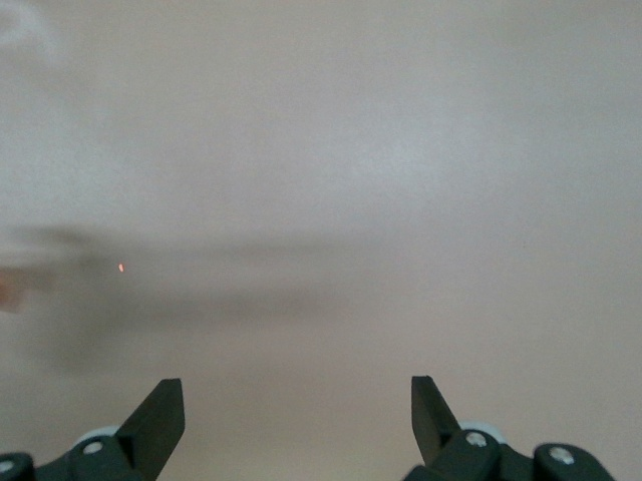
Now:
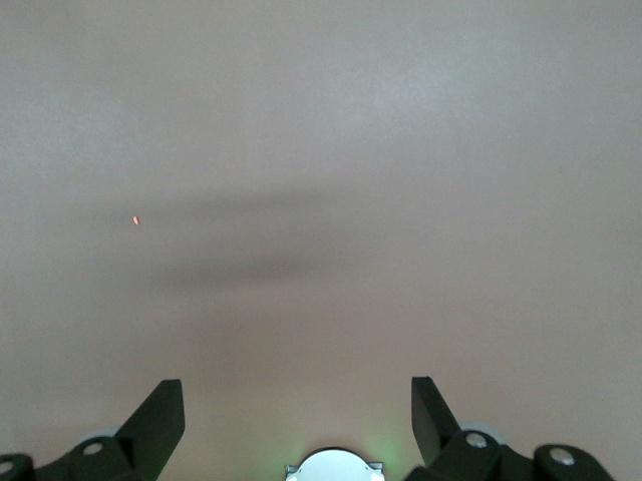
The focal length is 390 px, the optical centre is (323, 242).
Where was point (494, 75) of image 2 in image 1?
[460, 156]
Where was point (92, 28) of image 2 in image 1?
[103, 95]
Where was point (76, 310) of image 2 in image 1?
[52, 351]
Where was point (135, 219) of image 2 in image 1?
[121, 267]
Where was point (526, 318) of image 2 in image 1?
[493, 386]
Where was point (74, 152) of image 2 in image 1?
[72, 201]
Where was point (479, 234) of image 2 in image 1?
[447, 301]
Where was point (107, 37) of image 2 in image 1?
[116, 103]
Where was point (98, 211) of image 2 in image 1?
[87, 257]
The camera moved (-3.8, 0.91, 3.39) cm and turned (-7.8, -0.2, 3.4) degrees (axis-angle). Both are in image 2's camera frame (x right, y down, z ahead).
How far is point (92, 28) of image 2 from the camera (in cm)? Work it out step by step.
Match in image 1: (103, 95)
Lens distortion: small
Without the rotation = (103, 95) rotated by (7.8, 0.2, -3.4) degrees = (81, 46)
Disparity in y = 46 - 28 = 18 px
Pixels from centre = 46 - 242 = -196 px
Depth = (focal length · move down - pixels from centre · move ahead) / disparity = (390 · 0.91 - (-196) · 3.39) / 18 = (354.9 - (-664.44)) / 18 = 1019.34 / 18 = 56.6 cm
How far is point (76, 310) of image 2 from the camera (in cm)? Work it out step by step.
Match in image 1: (52, 351)
Lens distortion: small
Without the rotation = (52, 351) rotated by (7.8, 0.2, -3.4) degrees = (67, 311)
Disparity in x = 67 - 76 = -9 px, too small to triangulate
Depth by eye ≈ 67.8 cm
